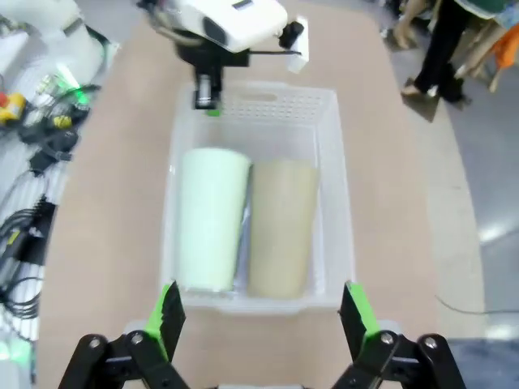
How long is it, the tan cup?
It's about 5.9 inches long.

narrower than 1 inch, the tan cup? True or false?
False.

